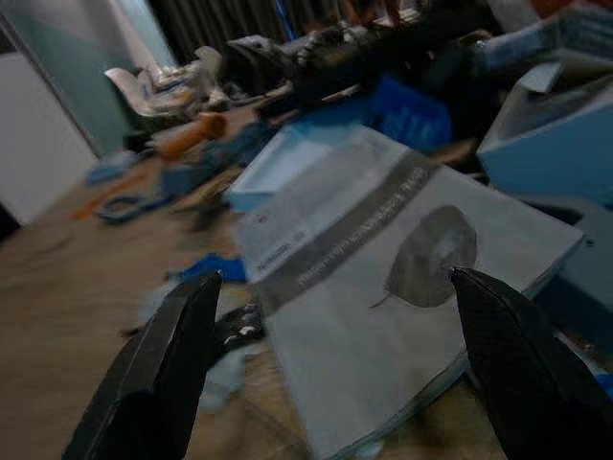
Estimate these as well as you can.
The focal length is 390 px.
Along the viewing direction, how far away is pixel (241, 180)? 332 mm
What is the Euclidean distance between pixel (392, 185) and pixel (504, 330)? 143 mm
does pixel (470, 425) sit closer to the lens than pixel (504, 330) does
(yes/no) no
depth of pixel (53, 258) 445 mm
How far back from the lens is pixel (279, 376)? 173 mm
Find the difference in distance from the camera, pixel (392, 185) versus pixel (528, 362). 144 mm
